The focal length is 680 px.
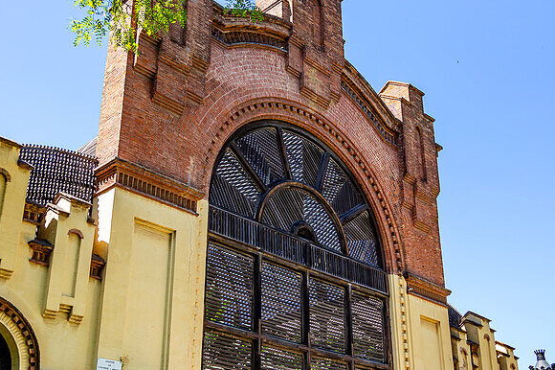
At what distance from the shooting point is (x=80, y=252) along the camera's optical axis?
1127 cm

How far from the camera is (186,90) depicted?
1444cm

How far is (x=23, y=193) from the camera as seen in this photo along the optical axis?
10.8 meters

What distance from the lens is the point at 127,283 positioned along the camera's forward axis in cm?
1187

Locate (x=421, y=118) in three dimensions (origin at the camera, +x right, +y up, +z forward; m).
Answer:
(4.49, 2.06, 21.33)

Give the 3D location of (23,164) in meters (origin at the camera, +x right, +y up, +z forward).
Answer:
(-4.04, 0.32, 10.97)

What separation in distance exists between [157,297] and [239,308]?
7.11 feet

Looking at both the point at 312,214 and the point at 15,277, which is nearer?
the point at 15,277

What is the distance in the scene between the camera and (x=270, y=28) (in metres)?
17.5

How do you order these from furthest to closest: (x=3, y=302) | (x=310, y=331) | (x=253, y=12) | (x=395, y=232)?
(x=395, y=232)
(x=310, y=331)
(x=253, y=12)
(x=3, y=302)

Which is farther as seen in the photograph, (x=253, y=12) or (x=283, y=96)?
(x=283, y=96)

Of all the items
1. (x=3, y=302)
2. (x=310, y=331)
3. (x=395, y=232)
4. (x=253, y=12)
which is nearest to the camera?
(x=3, y=302)

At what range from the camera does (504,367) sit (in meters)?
21.2

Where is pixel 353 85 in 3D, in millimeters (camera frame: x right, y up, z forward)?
(2163, 2799, 19535)

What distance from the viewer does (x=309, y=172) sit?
1725 centimetres

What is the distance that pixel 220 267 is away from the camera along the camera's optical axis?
13891 mm

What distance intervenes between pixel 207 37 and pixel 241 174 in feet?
10.3

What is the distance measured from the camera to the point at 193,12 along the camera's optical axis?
51.0 ft

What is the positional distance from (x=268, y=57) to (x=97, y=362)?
925cm

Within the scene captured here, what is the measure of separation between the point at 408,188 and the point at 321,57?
4.56 m

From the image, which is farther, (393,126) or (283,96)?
(393,126)

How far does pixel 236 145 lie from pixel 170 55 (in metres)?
2.50

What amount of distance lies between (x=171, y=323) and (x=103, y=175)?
118 inches
